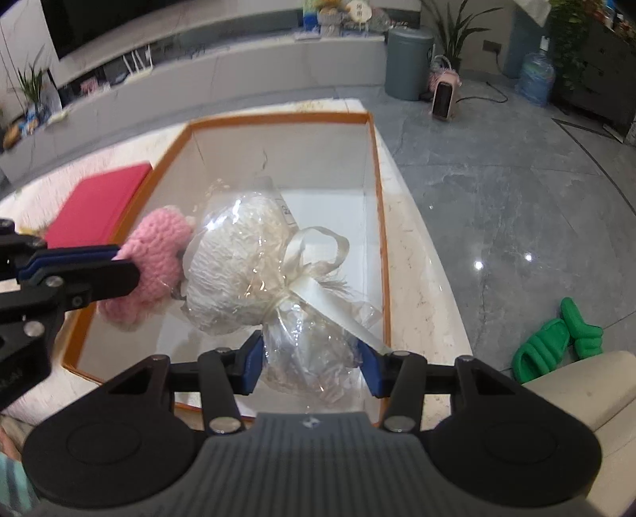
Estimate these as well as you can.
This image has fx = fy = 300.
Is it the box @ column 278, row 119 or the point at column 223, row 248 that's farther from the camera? The box @ column 278, row 119
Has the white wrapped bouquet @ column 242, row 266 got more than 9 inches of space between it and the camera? No
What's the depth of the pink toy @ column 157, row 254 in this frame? 6.4 inches
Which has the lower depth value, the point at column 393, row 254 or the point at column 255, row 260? The point at column 255, row 260
